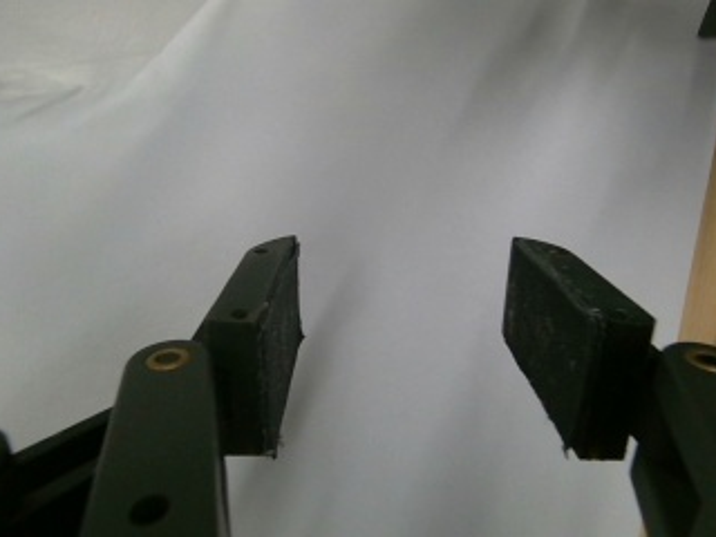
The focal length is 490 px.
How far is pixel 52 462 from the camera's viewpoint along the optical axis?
0.065 meters

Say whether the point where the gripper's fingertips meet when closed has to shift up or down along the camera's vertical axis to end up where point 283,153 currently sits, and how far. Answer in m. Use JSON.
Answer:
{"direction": "up", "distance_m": 0.043}

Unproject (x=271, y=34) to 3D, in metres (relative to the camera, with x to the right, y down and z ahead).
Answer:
(-0.035, -0.094, 0.194)

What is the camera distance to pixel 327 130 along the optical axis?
7.16 inches

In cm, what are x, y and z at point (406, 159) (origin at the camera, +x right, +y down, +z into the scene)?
(1.8, -4.1, 18.5)

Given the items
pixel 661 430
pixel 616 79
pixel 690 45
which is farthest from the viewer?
pixel 690 45

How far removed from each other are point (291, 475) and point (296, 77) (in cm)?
14.2

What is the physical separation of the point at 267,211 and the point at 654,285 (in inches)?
5.95

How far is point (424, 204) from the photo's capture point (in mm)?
179

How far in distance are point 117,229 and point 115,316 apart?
0.092 ft

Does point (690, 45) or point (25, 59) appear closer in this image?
point (25, 59)

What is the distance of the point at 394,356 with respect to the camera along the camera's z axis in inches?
6.05

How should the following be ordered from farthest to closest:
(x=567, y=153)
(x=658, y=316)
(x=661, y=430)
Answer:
1. (x=567, y=153)
2. (x=658, y=316)
3. (x=661, y=430)

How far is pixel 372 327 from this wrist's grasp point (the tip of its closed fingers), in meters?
0.047

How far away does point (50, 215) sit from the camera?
0.146 m

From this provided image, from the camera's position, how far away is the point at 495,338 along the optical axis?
0.538 feet

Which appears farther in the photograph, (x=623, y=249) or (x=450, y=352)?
(x=623, y=249)

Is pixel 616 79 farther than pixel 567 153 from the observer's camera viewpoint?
Yes

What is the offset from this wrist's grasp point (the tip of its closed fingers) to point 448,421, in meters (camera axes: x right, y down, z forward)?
(0.019, 0.045, 0.038)

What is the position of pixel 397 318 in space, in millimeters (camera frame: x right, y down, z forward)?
(13, 16, 159)

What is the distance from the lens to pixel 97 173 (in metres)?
0.154

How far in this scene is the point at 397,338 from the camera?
0.156m

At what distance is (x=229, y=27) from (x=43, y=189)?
0.094m

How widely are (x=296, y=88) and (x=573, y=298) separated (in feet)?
0.466

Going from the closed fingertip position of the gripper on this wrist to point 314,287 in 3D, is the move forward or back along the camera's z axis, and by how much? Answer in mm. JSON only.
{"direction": "forward", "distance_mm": 45}

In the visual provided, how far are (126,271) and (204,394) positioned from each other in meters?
0.096

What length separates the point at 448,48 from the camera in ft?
0.703
